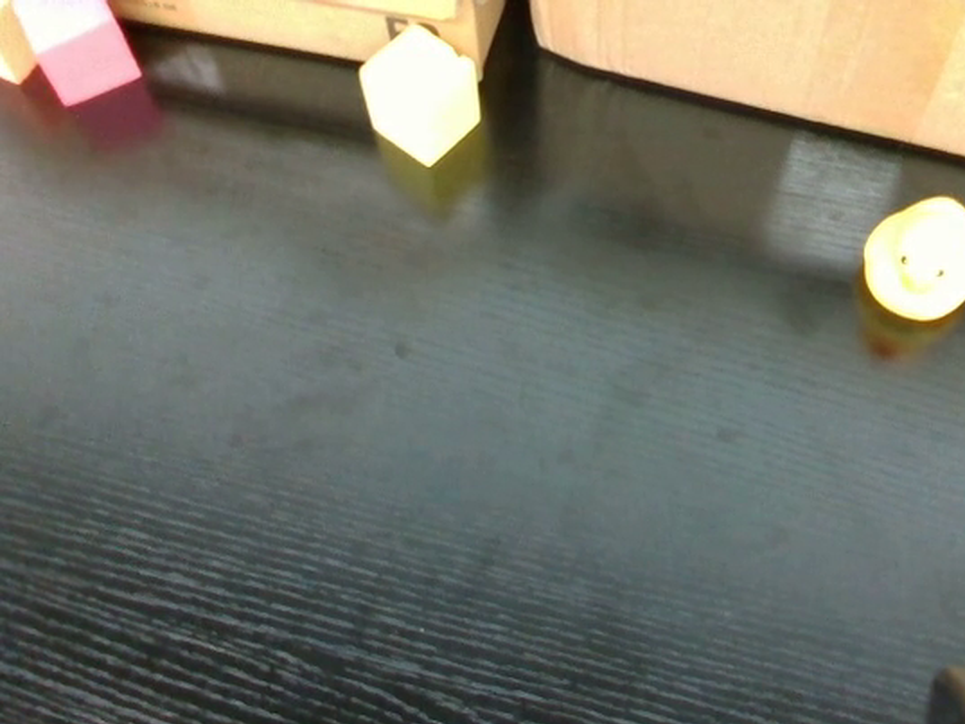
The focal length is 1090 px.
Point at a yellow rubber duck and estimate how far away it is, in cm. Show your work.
Location: (924, 256)
Edges: (900, 210), (948, 313)
Size in the image = sqrt((948 - 900)^2 + (313 - 210)^2) = 114 px
Physical size ≈ 4.6 cm
Depth = focal length * physical size / size in the image = 1090 * 4.6 / 114 = 44.0 cm
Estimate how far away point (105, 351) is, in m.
0.45
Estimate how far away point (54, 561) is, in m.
0.41
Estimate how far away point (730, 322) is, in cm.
45.4
